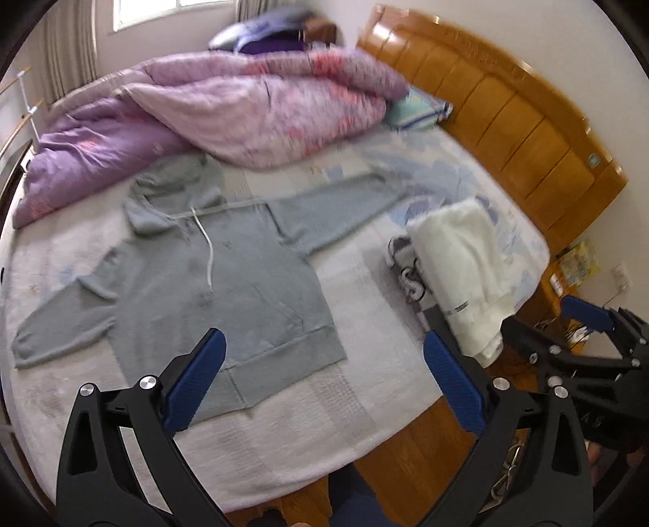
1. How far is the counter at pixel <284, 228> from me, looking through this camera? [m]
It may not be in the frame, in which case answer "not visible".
not visible
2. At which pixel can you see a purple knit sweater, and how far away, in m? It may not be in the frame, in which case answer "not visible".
not visible
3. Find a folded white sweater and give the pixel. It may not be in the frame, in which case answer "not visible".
<466, 264>
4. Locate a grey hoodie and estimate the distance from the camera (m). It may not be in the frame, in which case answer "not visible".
<216, 280>, 0.483 meters
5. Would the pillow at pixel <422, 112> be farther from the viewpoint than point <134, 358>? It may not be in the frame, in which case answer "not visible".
Yep.
